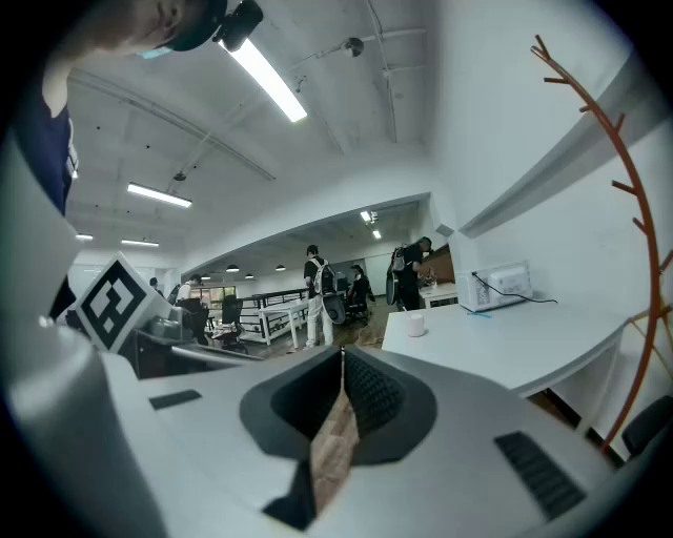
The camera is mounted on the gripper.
the spot at pixel (235, 333) distance from viewpoint	7.7 feet
depth order the spot at pixel (258, 284) vs the spot at pixel (352, 167) - farther	the spot at pixel (258, 284)
estimated 3D distance, the spot at pixel (219, 170) to the spot at pixel (258, 284)	11.9 feet
real distance the spot at pixel (320, 201) to the spot at pixel (301, 308)	6.6 feet
camera-to-spot at pixel (219, 170) distance	8.2 feet
estimated 3D distance, the spot at pixel (235, 333) to the spot at pixel (243, 345)	1.7 feet
